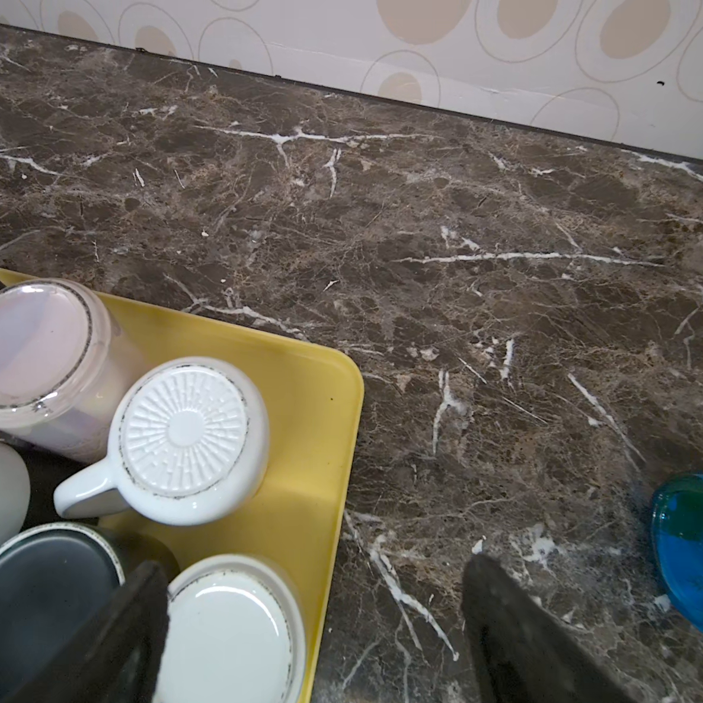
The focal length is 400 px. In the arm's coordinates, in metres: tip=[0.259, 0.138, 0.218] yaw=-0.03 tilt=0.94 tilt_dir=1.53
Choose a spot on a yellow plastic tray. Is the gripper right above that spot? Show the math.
Yellow plastic tray: pixel (303, 395)
Going straight down, the gripper lands at: (307, 572)
Offset right in the image ~ -0.004 m
Offset up in the image ~ 0.122 m
Image right, in the arm's axes = (cos(yaw), sin(yaw)) = (cos(-0.03), sin(-0.03)) = (1.000, -0.030)
Image up, in the arm's axes = (-sin(yaw), cos(yaw)) = (0.030, 1.000)
Move = offset right * image right + offset up * image up = -0.004 * (1.000, -0.030) + 0.122 * (0.030, 1.000) = (0.000, 0.122) m
Goal = tip + move = (0.259, 0.138) + (0.000, 0.122) = (0.259, 0.260) m
Distance to move = sqrt(0.000**2 + 0.122**2) = 0.122 m
Lined up (within 0.02 m)? 0.122 >= 0.02, so no
